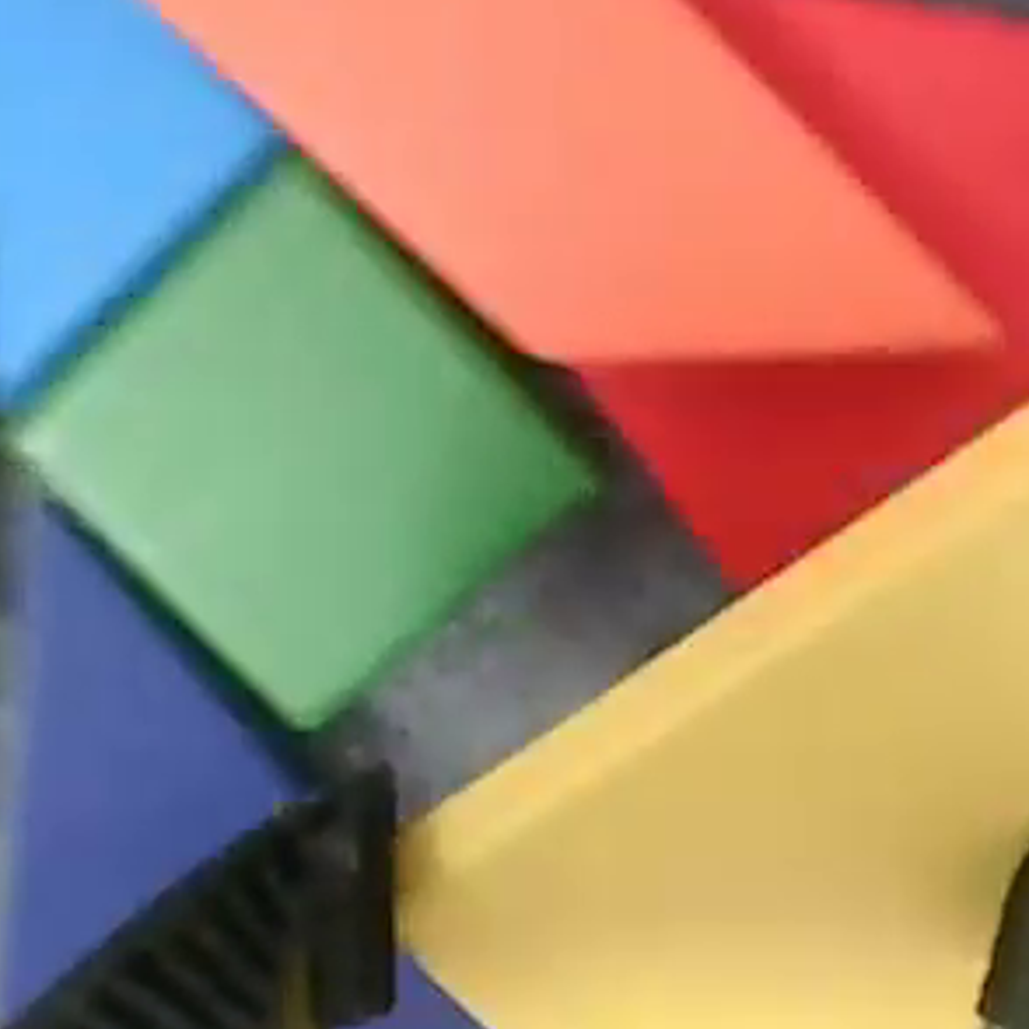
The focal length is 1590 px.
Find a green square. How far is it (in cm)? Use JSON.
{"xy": [292, 439], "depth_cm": 12.6}
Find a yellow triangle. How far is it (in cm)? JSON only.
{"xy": [719, 901], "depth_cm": 12.0}
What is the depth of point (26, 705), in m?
0.133
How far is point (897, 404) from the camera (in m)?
0.123
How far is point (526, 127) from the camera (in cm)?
11.2
